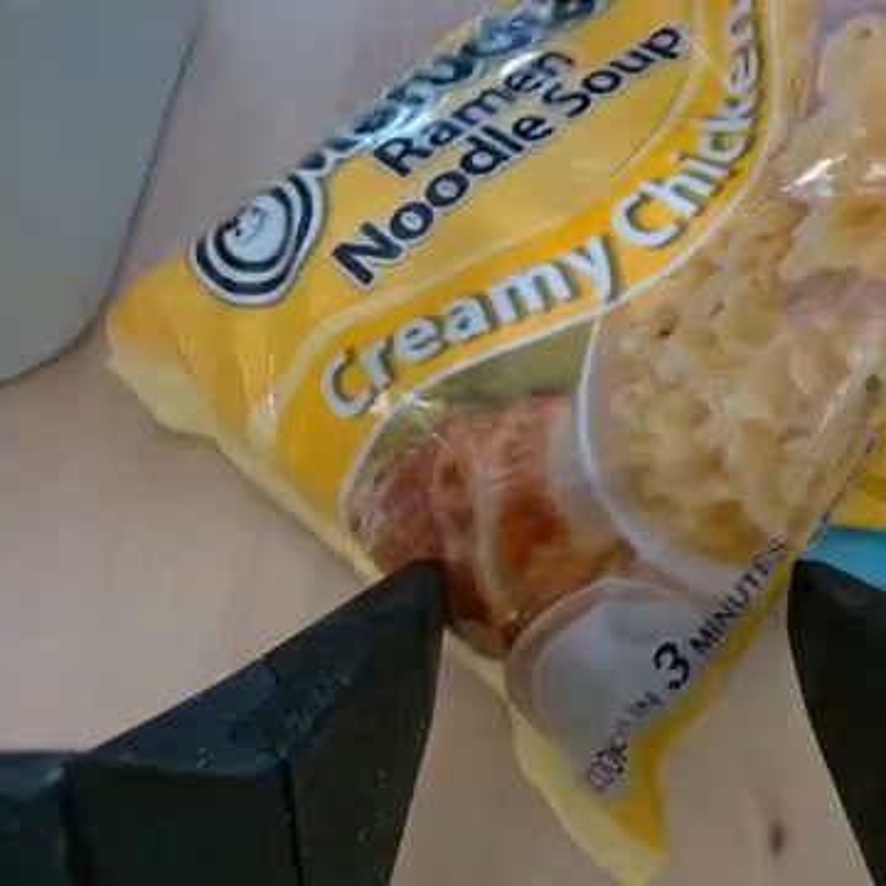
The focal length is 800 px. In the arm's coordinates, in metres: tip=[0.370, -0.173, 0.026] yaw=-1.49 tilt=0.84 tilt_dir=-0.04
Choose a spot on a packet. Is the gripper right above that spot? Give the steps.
Packet: at (594, 702)
Going straight down, the gripper lands at: (612, 590)
Gap right in the picture ≈ -0.002 m
Gap up in the picture ≈ -0.015 m
Picture right, in the arm's axes = (cos(yaw), sin(yaw)) = (cos(-1.49), sin(-1.49)) = (0.081, -0.997)
Picture up, in the arm's axes = (-sin(yaw), cos(yaw)) = (0.997, 0.081)
Move = gap right × picture right + gap up × picture up = -0.002 × (0.081, -0.997) + (-0.015) × (0.997, 0.081) = (-0.015, 0.001) m
Goal = tip + move = (0.370, -0.173) + (-0.015, 0.001) = (0.355, -0.172) m
Distance to move = √((-0.015)² + 0.001²) = 0.015 m
Lined up (within 0.02 m)? 0.015 < 0.02, so yes
